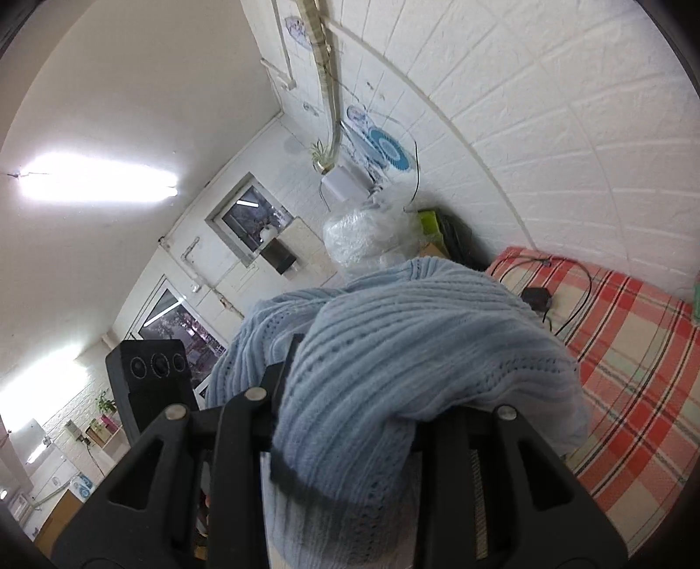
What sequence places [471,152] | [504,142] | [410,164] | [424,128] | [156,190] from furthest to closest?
[156,190] → [410,164] → [424,128] → [471,152] → [504,142]

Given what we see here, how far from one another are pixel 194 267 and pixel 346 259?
1.593 m

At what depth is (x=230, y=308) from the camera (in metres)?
2.110

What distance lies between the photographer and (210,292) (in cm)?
207.4

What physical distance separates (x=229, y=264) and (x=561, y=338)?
2.134 meters

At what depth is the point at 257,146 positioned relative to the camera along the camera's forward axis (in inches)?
73.08

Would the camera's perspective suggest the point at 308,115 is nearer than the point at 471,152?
No

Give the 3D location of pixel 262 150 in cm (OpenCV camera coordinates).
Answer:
(-61.8, -97.0, 186.7)

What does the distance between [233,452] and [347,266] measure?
3.304 ft

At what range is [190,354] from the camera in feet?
7.284

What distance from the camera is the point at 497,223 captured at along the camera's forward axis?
71.3 centimetres

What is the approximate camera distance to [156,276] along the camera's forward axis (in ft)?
6.614

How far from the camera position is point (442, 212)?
102.5 centimetres

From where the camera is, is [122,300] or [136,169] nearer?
[136,169]

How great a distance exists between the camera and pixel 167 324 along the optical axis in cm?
214.4

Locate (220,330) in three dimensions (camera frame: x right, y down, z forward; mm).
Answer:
(-1057, 477, 2149)

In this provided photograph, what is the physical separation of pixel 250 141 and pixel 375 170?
45.08 inches
